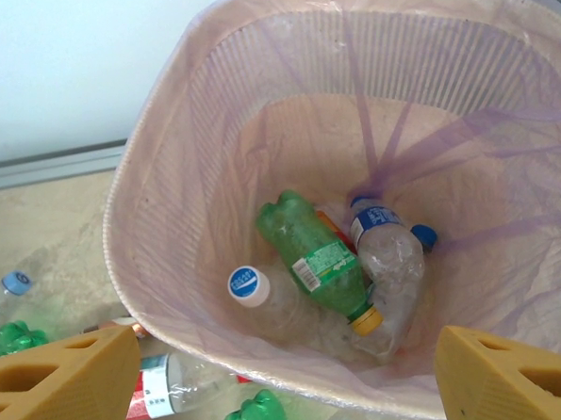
At what distance from the camera does point (441, 33) appear?
A) 55.2 cm
B) 25.7 cm
B
Need the farther of point (393, 120) and point (414, 41) from the camera.
A) point (393, 120)
B) point (414, 41)
A
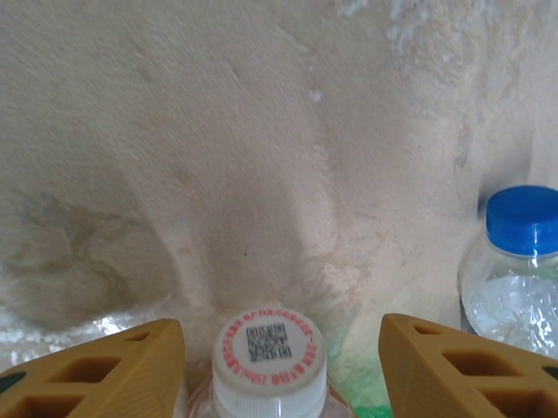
At what distance from the camera does point (513, 193) appear?
A) 3.5 cm
B) 15.1 cm
C) 7.3 cm
D) 31.4 cm
B
Need the farther of point (98, 271) and point (370, 392) from the camera.
A) point (370, 392)
B) point (98, 271)
A
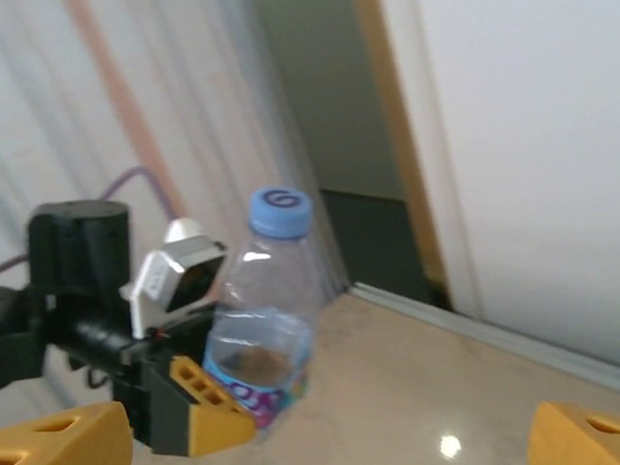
At what distance from the camera does point (66, 46) appear?
A) 370.6 cm
B) 214.1 cm
C) 123.7 cm
D) 71.4 cm
D
Need the farther of point (411, 352) and point (70, 295) from the camera.
A) point (70, 295)
B) point (411, 352)
B
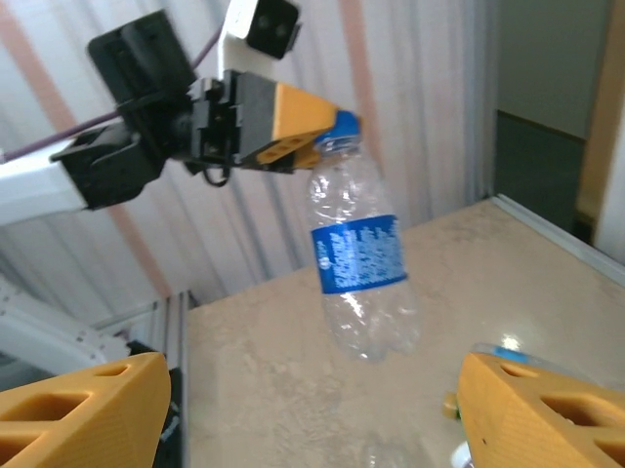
At what distance from the camera does point (453, 40) appear?
A) 73.6 cm
B) 127.4 cm
A
Need the farther of point (479, 336) and point (196, 260) from the camera.
A) point (196, 260)
B) point (479, 336)
A
